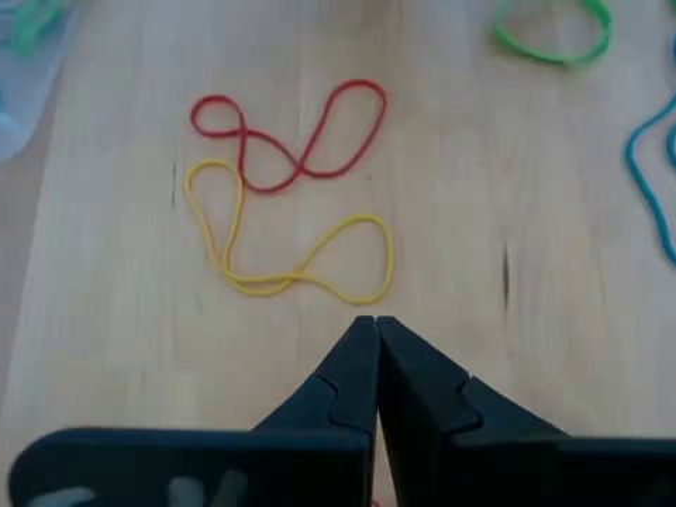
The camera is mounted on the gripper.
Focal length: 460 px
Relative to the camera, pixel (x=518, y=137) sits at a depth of 23.6 centimetres.
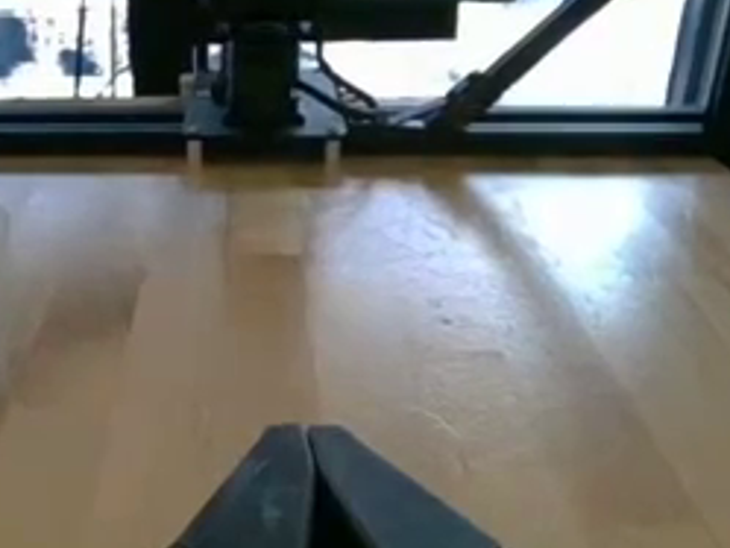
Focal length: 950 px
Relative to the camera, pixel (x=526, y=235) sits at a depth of 62.1 centimetres.
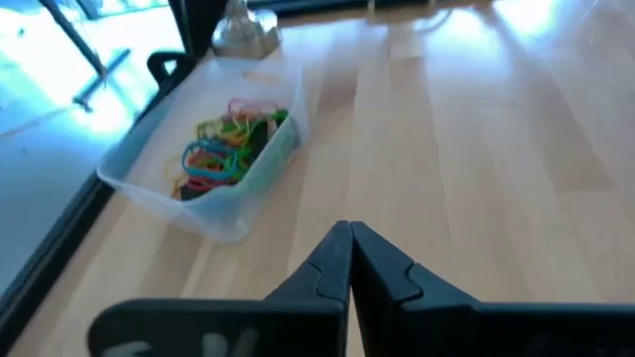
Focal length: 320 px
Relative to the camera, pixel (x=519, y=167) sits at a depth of 30.1 centimetres.
